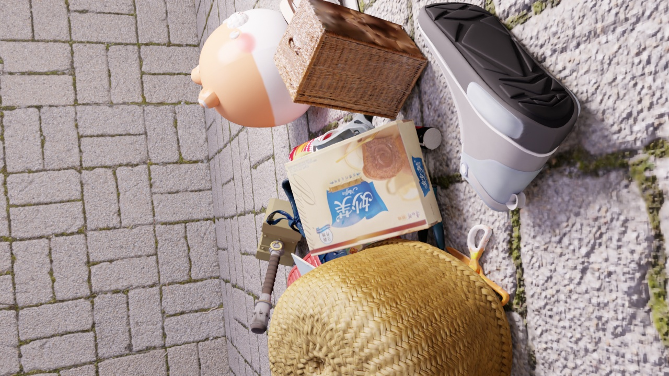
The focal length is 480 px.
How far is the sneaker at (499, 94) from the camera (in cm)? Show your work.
Edge pixels: (463, 2), (522, 207)
Real span parallel to the image plane: about 25.1 cm
Span in the image = sqrt((522 - 463)^2 + (207 - 2)^2) = 213 px
Distance from the camera = focal length * real span / span in the image = 480 * 25.1 / 213 = 56.6 cm
